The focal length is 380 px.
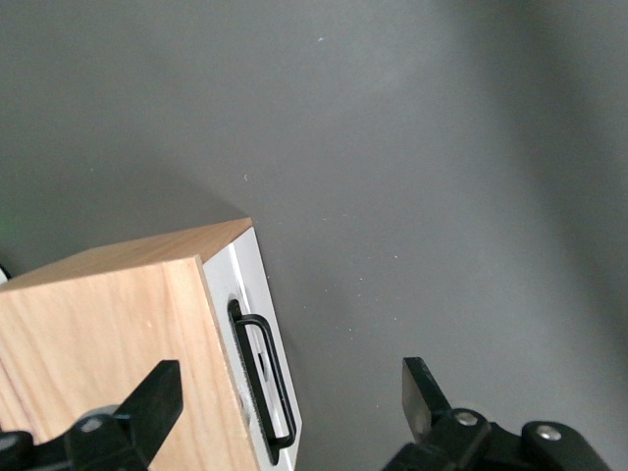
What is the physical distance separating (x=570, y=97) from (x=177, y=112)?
51.1 cm

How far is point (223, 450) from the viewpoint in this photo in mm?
379

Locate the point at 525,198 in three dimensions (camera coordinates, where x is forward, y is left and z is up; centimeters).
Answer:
(50.7, -28.0, 5.5)

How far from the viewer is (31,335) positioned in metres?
0.364

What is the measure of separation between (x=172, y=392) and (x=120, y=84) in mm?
500

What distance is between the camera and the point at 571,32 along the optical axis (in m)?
0.459

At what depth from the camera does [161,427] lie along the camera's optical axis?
0.132 metres

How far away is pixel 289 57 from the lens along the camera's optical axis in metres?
0.488

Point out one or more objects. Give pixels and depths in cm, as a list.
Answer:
- handle (279, 378): 43.8 cm

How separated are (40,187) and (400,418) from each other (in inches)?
25.40

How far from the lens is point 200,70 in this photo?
0.499 metres

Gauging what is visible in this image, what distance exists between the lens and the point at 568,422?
57.6 centimetres

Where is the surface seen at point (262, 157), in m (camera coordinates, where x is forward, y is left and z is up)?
(0.519, 0.074, 0.112)

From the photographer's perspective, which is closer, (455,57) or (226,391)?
(226,391)

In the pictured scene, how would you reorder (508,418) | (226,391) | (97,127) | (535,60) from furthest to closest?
(508,418) → (97,127) → (535,60) → (226,391)

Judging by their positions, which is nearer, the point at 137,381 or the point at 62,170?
the point at 137,381

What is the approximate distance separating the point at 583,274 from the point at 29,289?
2.176 ft

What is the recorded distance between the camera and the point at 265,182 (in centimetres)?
52.6
